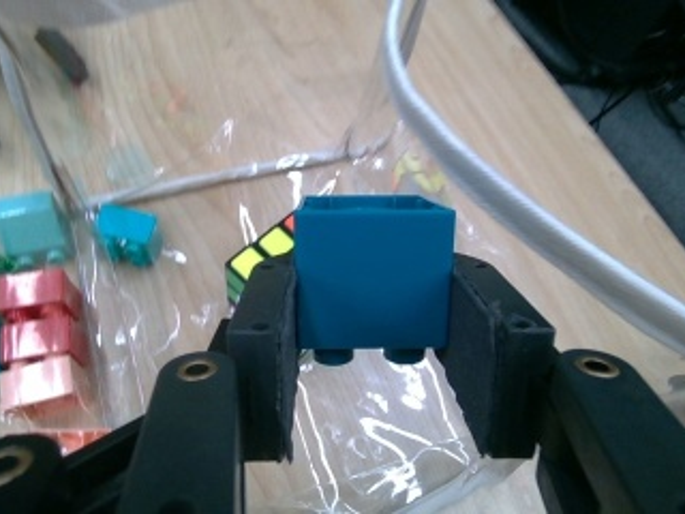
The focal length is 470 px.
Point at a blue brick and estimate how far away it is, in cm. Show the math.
Pixel: (373, 249)
Endpoints: (298, 279), (450, 279)
Apparent size = 450 - 298 = 152 px
Real size ≈ 2.9 cm
Depth = focal length * real size / apparent size = 470 * 2.9 / 152 = 9.0 cm
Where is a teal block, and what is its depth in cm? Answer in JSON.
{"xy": [26, 217], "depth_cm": 25.8}
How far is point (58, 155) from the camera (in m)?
0.32
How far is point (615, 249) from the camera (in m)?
0.37
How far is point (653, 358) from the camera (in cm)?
32.6
